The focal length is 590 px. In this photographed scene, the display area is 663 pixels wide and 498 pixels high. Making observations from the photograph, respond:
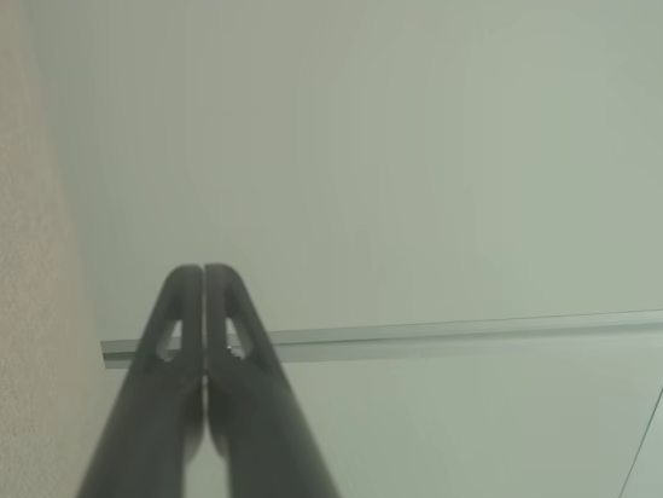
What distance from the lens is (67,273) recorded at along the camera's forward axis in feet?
1.317

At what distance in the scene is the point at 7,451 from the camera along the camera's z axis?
0.932ft

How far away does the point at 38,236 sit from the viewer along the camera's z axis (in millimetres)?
347

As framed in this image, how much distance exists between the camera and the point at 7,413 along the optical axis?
0.286 meters

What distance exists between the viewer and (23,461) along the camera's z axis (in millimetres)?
302
